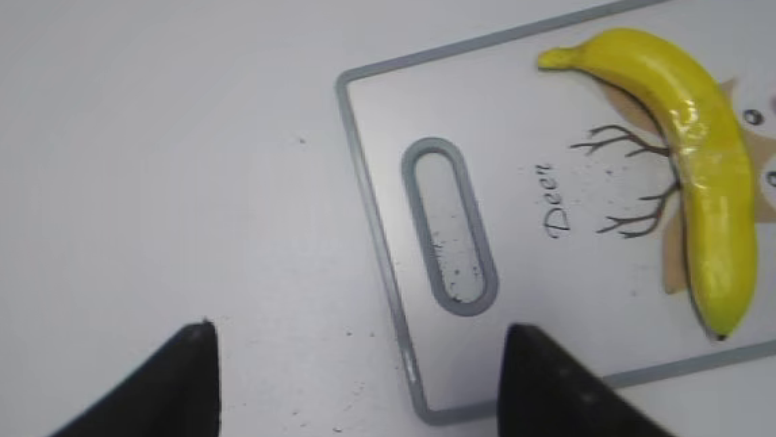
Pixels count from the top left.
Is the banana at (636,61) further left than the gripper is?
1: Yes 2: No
2: No
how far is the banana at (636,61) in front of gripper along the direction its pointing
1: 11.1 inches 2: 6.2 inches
1: 11.1 inches
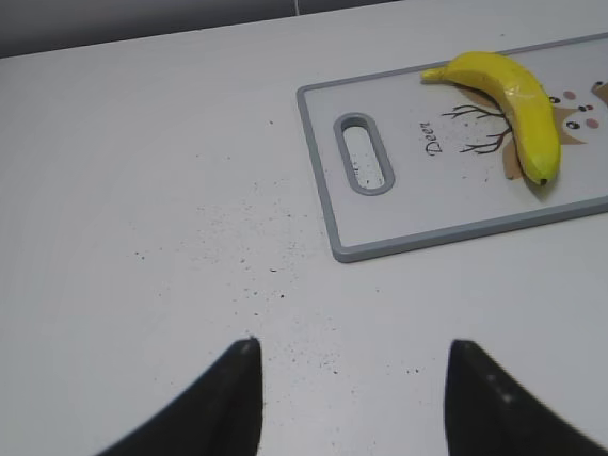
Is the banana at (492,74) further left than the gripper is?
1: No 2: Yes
1: No
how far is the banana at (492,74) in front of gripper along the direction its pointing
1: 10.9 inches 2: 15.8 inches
2: 15.8 inches
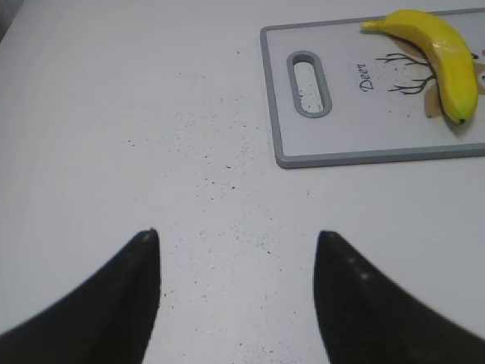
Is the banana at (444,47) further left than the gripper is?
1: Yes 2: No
2: No
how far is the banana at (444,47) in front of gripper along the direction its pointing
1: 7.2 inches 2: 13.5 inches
2: 13.5 inches
